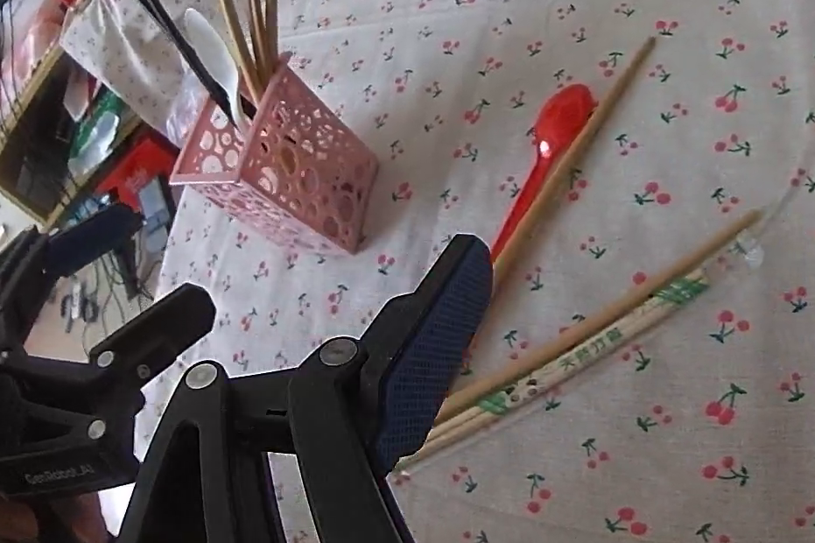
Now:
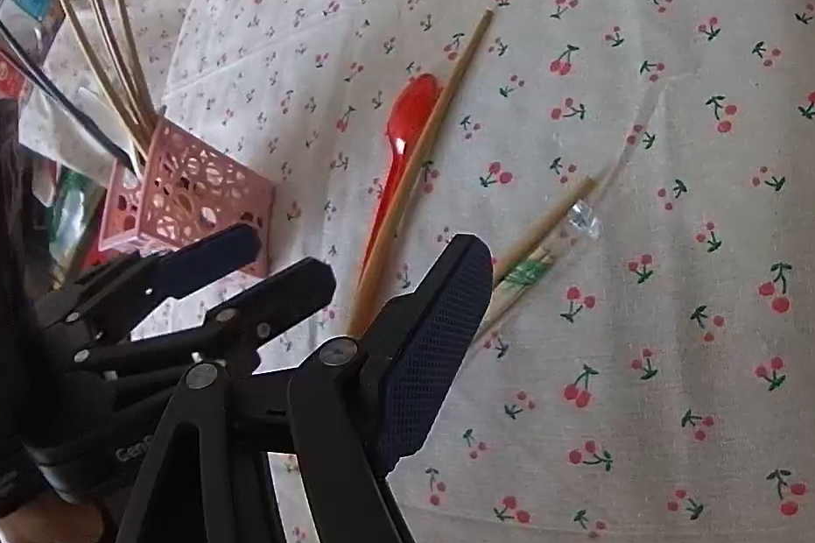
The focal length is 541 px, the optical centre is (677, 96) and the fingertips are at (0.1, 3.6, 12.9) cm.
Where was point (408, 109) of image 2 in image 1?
[558, 116]
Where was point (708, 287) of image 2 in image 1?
out of view
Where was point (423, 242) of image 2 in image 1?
[562, 246]
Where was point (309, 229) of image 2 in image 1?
[420, 214]
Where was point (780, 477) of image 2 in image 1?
out of view
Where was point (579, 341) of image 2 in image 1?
[727, 361]
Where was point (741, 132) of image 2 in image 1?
out of view
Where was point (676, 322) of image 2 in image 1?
out of view
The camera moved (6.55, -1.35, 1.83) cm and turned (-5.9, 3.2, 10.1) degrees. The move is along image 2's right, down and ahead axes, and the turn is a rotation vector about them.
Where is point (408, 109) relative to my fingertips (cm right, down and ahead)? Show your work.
In image 1: (558, 116)
Lens distortion: too large to triangulate
Depth ≈ 26.4 cm
Right of the camera ≈ -14.4 cm
Down from the camera ≈ 0.7 cm
From the fingertips = (right, down, depth) - fingertips = (-14.4, 0.7, 26.4) - (0.1, 3.6, 12.9) = (-14.5, -2.9, 13.5) cm
Would closing now pinch that exact spot? no
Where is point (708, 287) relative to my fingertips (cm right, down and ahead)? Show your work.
In image 1: out of view, so can't triangulate
Depth ≈ 19.7 cm
Right of the camera ≈ 1.2 cm
Down from the camera ≈ 7.3 cm
From the fingertips = (right, down, depth) - fingertips = (1.2, 7.3, 19.7) - (0.1, 3.6, 12.9) = (1.1, 3.7, 6.8) cm
Would closing now pinch that exact spot? no
